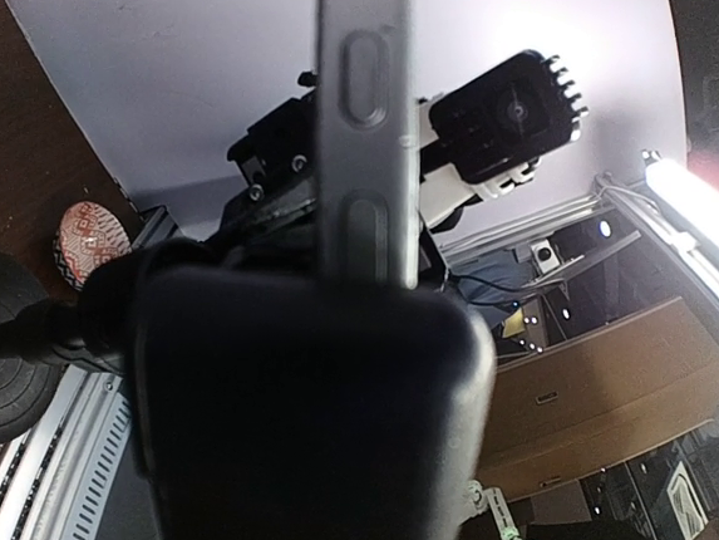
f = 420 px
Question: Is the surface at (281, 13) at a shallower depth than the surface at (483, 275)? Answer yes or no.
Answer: Yes.

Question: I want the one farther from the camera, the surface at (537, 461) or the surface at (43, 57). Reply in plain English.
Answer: The surface at (537, 461) is further away.

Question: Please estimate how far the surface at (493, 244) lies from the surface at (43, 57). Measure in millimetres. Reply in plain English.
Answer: I get 835 millimetres.

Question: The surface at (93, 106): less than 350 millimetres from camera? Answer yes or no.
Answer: No.

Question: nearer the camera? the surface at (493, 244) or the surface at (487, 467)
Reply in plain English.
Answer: The surface at (493, 244) is nearer the lens.

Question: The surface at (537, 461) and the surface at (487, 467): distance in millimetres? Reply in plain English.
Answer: 341 millimetres

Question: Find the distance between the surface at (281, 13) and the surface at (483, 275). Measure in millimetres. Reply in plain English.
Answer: It comes to 541 millimetres.

